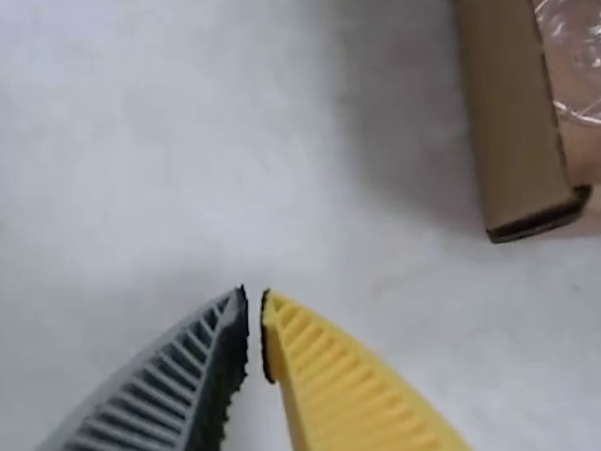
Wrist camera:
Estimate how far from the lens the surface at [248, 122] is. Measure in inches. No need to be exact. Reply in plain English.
About 6 in.

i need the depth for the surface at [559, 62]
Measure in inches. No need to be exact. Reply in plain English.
About 6 in.

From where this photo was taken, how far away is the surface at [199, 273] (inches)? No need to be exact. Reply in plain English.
I'd estimate 6 in.

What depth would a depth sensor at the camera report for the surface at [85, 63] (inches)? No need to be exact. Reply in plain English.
It's roughly 6 in from the lens.

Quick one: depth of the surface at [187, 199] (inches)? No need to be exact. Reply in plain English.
The camera is 6 in from the surface at [187, 199].

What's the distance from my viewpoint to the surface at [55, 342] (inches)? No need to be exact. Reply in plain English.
The camera is 6 in from the surface at [55, 342].

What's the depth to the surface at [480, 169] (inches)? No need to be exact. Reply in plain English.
It's roughly 6 in from the lens.

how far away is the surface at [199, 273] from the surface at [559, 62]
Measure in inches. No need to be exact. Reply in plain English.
About 5 in apart.

